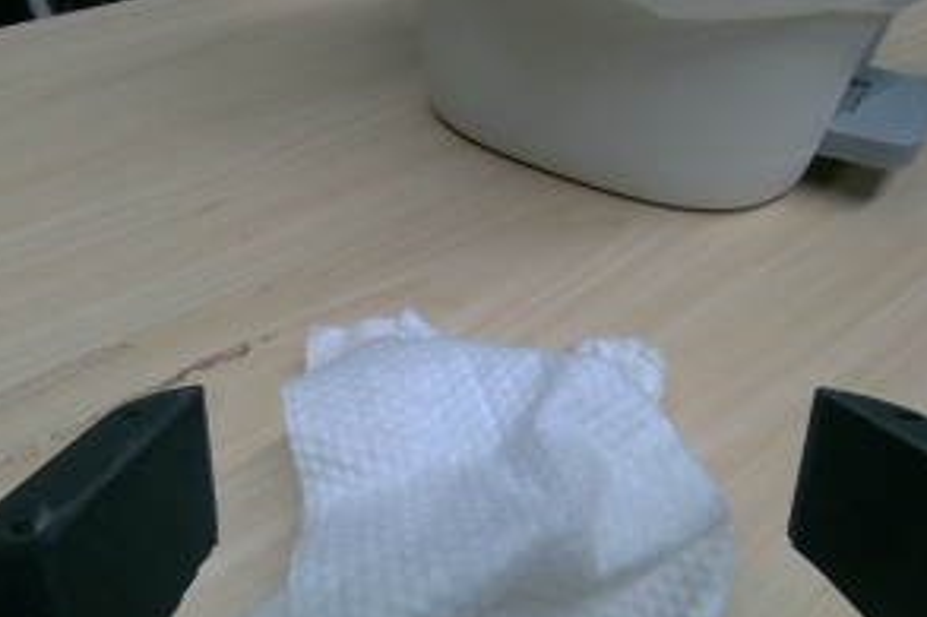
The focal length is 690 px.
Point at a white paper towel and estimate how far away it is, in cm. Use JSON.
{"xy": [548, 558], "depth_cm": 11.8}
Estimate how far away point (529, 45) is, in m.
0.25
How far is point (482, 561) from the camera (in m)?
0.11
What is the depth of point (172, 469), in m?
0.08
